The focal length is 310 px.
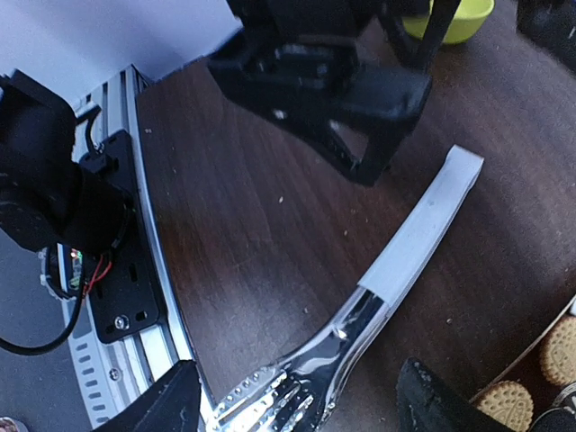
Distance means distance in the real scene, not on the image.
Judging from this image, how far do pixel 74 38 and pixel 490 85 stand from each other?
453 millimetres

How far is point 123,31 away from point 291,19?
0.331m

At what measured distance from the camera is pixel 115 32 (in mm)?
279

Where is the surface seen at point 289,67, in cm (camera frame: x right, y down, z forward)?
(-0.1, -4.1, 7.8)

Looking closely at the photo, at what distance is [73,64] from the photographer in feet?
0.937

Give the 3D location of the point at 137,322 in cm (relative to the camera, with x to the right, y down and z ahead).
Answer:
(-11.6, 8.2, 19.9)

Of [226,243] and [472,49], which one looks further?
[472,49]

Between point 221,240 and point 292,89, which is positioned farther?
point 221,240

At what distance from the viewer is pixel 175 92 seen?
28.8 cm

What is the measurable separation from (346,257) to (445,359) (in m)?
0.095

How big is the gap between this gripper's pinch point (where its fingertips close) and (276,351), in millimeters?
100

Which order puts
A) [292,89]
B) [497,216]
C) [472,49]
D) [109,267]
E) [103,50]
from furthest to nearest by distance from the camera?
[103,50] → [472,49] → [109,267] → [497,216] → [292,89]

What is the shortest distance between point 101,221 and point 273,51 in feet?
0.621

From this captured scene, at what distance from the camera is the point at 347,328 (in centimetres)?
13.9

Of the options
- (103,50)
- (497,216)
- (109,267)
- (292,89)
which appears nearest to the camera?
(292,89)

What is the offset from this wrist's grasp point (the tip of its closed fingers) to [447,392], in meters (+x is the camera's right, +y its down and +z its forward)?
(0.039, -0.007, -0.028)

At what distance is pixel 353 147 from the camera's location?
22.5cm

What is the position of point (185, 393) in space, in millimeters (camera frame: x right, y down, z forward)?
(-34, 57, 81)

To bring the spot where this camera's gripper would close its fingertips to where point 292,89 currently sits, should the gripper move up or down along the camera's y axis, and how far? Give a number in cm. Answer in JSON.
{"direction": "up", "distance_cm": 8.8}

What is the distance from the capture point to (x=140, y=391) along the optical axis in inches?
7.36

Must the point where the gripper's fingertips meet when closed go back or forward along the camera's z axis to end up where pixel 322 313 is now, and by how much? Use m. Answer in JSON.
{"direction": "forward", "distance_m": 0.097}

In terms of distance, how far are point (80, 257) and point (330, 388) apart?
25.3cm

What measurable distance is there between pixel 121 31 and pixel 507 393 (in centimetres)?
49.3

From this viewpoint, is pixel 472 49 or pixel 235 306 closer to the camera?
pixel 235 306

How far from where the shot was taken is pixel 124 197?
0.233 meters

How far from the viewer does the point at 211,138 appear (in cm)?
25.5

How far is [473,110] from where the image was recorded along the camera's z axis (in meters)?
0.218
